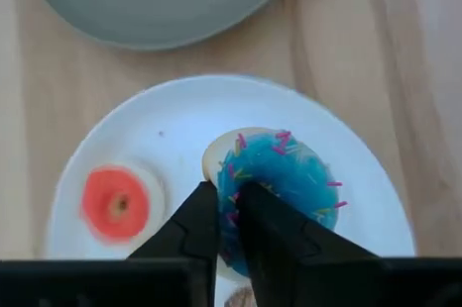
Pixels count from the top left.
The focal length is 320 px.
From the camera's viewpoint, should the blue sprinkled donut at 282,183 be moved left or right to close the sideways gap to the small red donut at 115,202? Left
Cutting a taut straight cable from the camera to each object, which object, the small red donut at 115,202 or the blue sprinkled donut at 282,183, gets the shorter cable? The blue sprinkled donut
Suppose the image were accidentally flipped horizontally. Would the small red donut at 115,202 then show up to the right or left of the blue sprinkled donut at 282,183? Right
